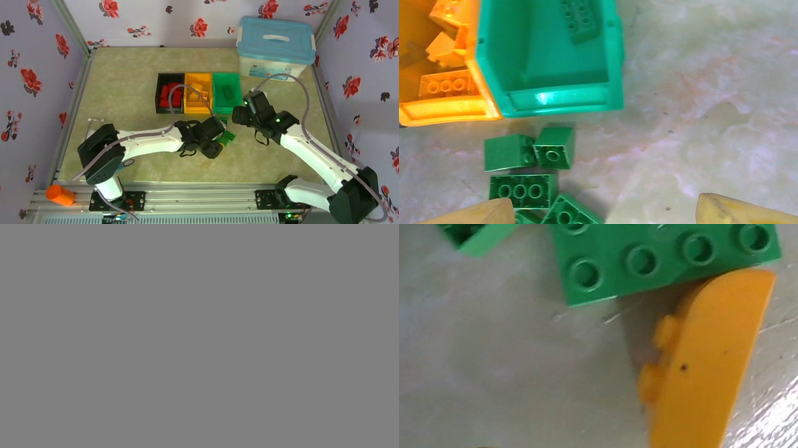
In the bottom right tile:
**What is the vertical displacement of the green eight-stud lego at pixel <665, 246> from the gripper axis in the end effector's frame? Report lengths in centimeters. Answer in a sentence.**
The green eight-stud lego at pixel <665, 246> is 2.1 cm up.

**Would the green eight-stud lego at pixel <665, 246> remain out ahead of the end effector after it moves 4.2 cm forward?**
Yes.

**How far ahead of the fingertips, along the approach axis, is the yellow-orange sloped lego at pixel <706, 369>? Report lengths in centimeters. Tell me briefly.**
About 2.7 cm.

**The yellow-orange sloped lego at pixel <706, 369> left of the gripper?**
No.

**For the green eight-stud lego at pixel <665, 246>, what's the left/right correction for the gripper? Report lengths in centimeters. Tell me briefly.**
Best guess: 0.5 cm to the right.

